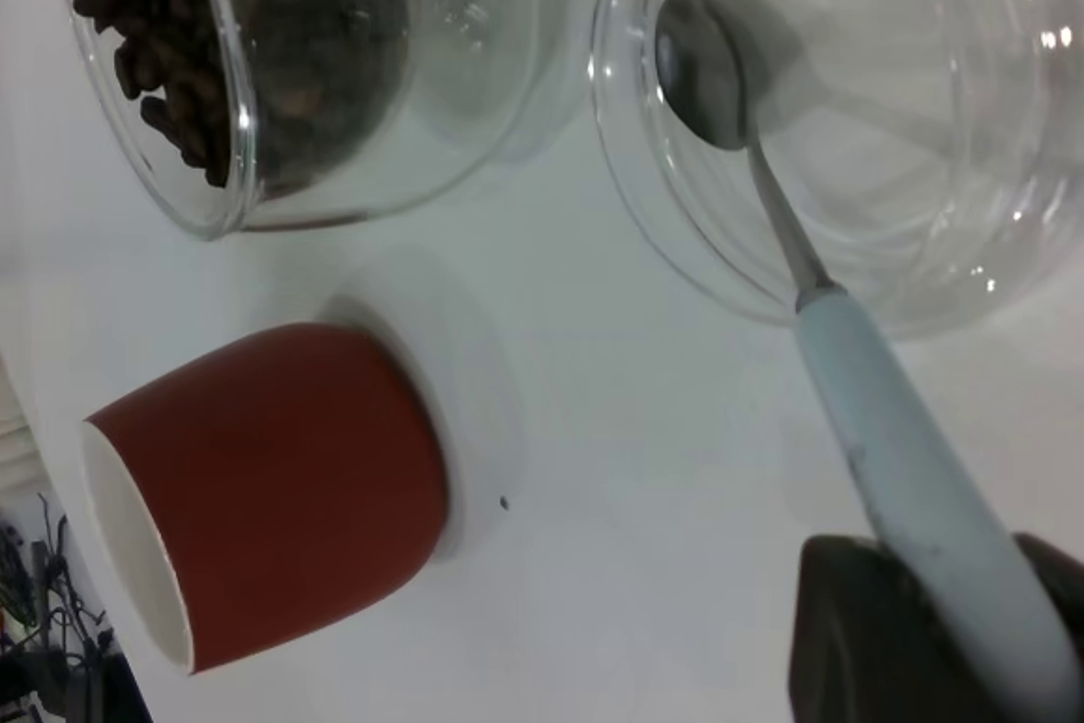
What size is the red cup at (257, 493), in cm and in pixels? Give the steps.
Real size ≈ 11.4 cm
Endpoints: (109, 557), (428, 421)
Size in the image = √((428 − 109)² + (557 − 421)²) = 347 px
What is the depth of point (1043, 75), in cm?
16.5
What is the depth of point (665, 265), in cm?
24.3
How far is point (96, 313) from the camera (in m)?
0.630
